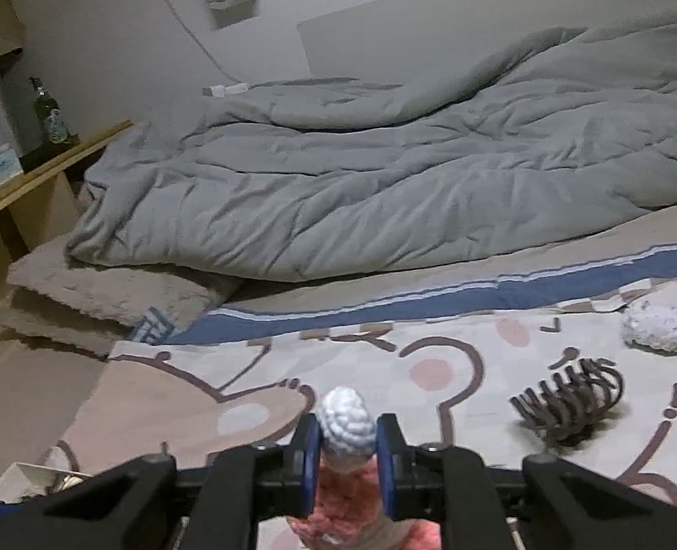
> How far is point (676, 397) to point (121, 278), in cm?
80.0 cm
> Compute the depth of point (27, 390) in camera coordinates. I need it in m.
0.749 m
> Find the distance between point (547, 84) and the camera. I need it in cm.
87.0 cm
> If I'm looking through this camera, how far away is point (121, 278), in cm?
78.7 cm
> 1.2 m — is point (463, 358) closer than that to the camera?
yes
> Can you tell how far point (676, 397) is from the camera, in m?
0.366 m
